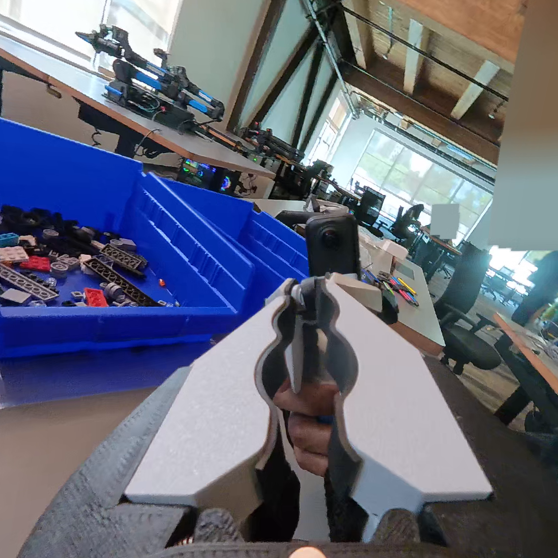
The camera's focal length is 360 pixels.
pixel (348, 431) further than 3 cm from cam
yep

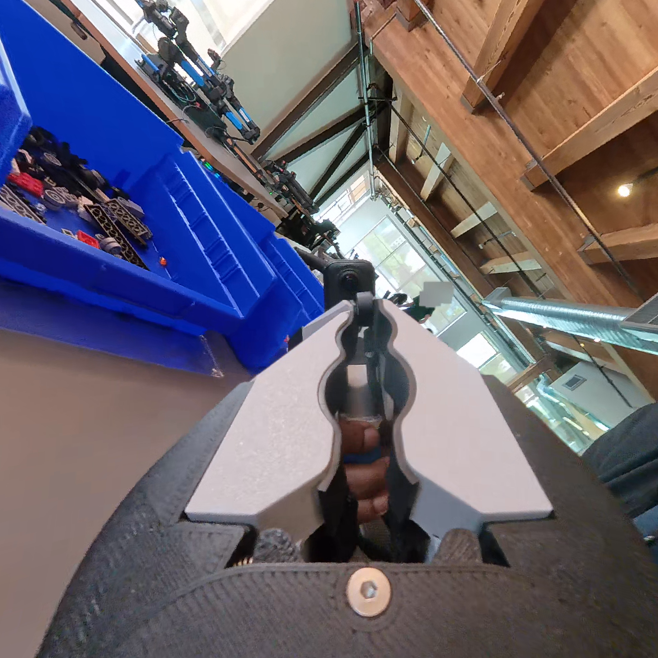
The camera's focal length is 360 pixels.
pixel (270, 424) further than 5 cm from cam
yep

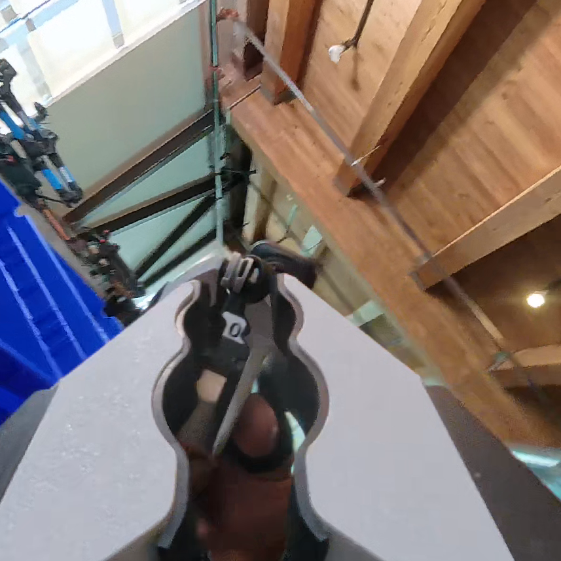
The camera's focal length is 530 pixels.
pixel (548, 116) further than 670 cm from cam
nope

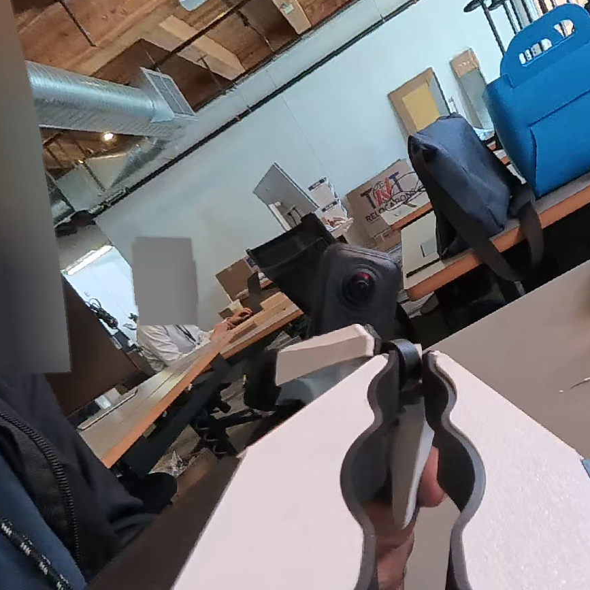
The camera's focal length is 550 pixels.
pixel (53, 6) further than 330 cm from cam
yep

